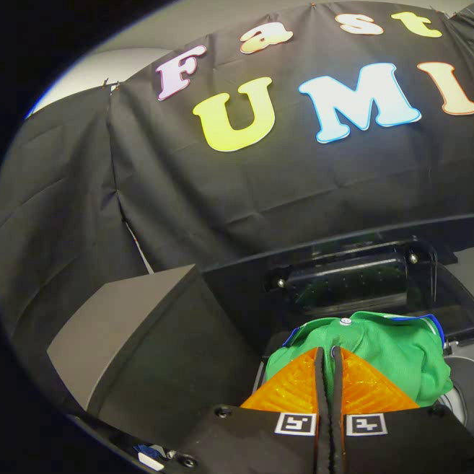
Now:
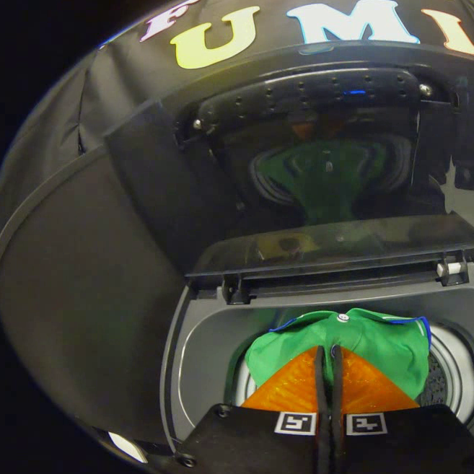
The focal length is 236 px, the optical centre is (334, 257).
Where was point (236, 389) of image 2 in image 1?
hidden
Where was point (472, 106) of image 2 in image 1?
[444, 255]
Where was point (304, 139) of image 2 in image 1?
[344, 291]
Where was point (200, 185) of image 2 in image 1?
[280, 309]
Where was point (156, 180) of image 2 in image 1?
[246, 301]
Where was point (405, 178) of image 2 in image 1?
[403, 304]
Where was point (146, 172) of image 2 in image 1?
[237, 295]
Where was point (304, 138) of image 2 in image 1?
[344, 290]
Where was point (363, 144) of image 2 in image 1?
[377, 291]
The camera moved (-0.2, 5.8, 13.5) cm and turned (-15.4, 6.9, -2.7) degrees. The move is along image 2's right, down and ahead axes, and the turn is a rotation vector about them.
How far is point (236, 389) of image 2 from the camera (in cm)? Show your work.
Match in image 1: hidden, so can't triangulate
Estimated depth ≈ 22.0 cm
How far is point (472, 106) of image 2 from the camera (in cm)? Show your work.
Match in image 1: (444, 255)
Lens distortion: too large to triangulate
Estimated depth ≈ 10.8 cm
